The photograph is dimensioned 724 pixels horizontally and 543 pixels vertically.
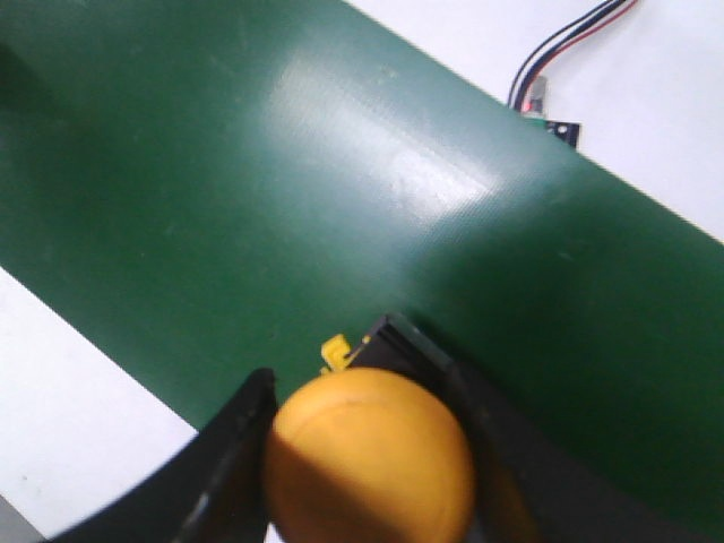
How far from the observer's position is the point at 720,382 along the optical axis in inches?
6.27

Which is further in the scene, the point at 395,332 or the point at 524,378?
the point at 524,378

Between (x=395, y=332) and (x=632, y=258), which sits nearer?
(x=395, y=332)

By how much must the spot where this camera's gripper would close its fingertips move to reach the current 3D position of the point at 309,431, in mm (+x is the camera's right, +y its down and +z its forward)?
(-11, -4, -27)

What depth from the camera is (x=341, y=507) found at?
8.6 centimetres

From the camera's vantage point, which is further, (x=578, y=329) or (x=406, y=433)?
(x=578, y=329)

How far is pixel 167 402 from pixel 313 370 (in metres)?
0.056

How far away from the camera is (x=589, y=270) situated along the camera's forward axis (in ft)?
0.543

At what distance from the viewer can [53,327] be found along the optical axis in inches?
11.52

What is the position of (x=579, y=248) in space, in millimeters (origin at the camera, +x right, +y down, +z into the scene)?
(66, -3, 166)

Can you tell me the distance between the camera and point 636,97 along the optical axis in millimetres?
226

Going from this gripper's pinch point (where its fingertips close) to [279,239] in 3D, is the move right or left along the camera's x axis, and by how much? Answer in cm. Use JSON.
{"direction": "left", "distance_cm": 2.9}

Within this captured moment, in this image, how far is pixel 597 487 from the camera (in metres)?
0.071

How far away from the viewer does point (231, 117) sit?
19.0 centimetres

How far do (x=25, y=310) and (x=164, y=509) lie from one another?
0.903 feet

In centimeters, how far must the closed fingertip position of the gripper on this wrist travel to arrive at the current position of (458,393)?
2.4

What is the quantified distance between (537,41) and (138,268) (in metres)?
0.182

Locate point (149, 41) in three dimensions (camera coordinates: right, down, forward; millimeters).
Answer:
(-73, -76, 196)

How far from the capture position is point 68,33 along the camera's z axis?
204mm

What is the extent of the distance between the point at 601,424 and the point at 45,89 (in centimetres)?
22.2

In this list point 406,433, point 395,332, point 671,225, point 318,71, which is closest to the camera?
point 406,433

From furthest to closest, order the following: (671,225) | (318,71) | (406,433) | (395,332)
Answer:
(318,71) > (671,225) > (395,332) > (406,433)

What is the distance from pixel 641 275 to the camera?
0.533 ft

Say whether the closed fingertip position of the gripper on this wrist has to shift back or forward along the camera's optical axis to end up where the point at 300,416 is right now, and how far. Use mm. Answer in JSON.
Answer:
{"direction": "back", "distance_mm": 25}

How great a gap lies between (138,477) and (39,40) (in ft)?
0.675

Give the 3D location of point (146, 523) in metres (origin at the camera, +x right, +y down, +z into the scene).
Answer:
(-0.024, 0.030, 0.064)

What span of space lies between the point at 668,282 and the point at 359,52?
11.6 centimetres
